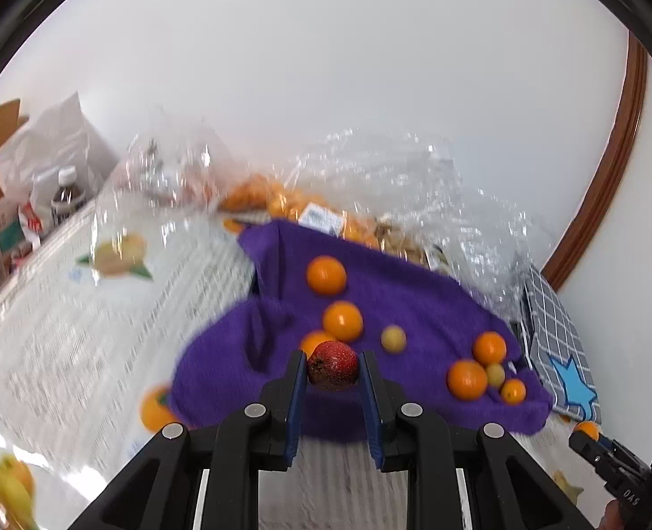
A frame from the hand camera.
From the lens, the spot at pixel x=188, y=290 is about 8.6 in away.
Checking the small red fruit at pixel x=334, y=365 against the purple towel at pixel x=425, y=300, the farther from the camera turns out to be the purple towel.
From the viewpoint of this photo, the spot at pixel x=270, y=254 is 9.6 in away.
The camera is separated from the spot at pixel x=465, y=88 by 14.6 in.
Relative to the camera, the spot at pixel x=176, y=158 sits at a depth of 10.7 in.
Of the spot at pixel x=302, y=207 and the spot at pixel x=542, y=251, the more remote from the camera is the spot at pixel x=542, y=251.
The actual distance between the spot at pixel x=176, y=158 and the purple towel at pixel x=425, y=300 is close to 14.2 in.
